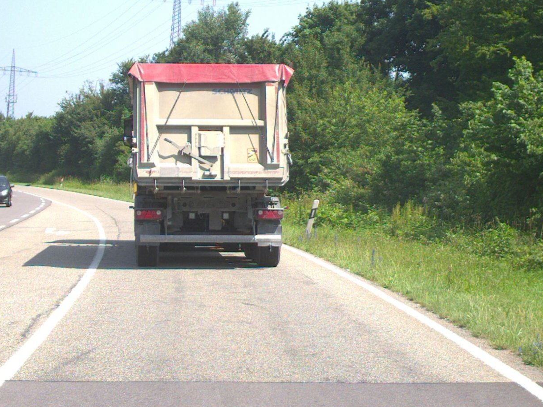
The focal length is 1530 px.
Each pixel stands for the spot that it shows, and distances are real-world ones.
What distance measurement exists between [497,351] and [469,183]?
2807 cm

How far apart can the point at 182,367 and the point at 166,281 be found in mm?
9809

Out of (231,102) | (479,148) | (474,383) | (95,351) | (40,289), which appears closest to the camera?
(474,383)

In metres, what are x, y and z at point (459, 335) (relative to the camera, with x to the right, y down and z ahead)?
(1.85, 1.28, 15.00)

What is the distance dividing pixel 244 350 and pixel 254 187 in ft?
44.7

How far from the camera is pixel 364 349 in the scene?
13748mm

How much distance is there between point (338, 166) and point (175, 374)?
1985 inches

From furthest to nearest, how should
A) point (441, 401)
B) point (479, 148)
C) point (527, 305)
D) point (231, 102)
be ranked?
point (479, 148)
point (231, 102)
point (527, 305)
point (441, 401)

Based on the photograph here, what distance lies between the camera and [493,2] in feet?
155

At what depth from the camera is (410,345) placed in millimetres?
14037

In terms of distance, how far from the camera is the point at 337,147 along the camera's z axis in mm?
63902

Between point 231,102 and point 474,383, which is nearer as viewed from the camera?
point 474,383

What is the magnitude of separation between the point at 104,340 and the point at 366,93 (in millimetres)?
50501

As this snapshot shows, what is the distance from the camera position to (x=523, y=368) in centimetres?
1243

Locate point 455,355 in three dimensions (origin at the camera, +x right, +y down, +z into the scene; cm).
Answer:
(159, 131, 1324)

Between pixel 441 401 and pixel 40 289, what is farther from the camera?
pixel 40 289

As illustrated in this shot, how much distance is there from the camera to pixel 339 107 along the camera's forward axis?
6537cm

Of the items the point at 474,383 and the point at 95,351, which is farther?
the point at 95,351

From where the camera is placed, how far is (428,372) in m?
12.1

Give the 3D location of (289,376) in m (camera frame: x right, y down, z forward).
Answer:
(0.14, 1.32, 11.71)

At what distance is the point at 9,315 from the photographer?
16365 mm

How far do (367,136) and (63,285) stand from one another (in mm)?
43420

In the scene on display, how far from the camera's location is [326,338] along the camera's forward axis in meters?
14.5
